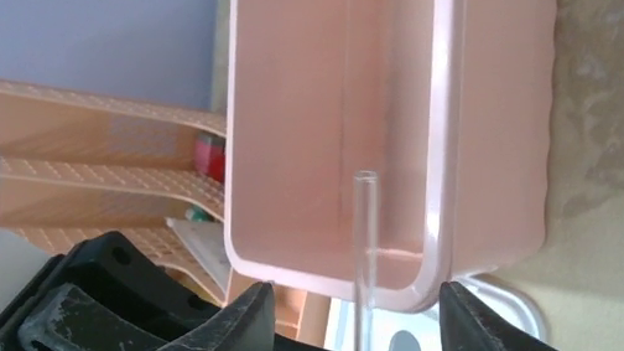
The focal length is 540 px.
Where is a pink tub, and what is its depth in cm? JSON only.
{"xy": [393, 50], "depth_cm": 47.4}
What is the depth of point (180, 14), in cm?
76.4
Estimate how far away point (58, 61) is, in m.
0.672
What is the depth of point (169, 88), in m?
0.768
